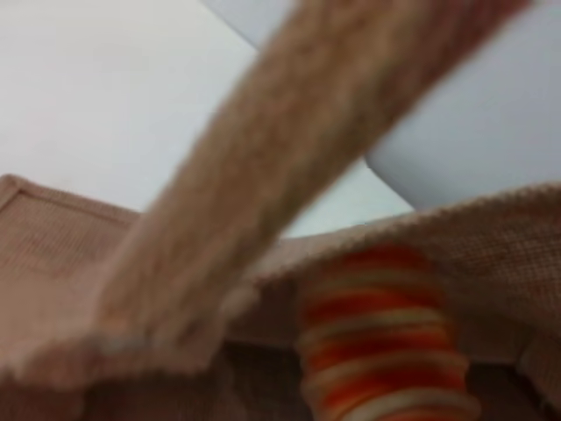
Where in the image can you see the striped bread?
(377, 343)

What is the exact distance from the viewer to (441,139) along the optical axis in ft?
1.413

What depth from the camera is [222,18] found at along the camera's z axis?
26.96 inches

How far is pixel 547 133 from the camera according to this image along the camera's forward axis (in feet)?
1.160

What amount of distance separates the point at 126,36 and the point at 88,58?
6.8cm

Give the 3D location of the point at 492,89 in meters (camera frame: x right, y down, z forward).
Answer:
(0.146, -0.086, 0.380)

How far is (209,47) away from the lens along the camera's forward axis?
61.3cm

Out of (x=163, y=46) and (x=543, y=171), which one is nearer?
(x=543, y=171)

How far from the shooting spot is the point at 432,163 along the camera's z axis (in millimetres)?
445

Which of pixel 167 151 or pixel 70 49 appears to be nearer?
pixel 167 151

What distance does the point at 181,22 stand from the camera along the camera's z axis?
65.5 cm

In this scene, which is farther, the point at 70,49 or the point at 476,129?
the point at 70,49

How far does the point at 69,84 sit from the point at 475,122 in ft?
1.200

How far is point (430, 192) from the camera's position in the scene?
1.491 feet

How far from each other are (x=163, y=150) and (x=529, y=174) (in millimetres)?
285

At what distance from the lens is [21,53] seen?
21.03 inches

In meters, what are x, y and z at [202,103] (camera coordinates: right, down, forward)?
(-0.081, -0.105, 0.518)

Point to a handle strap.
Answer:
(289, 158)
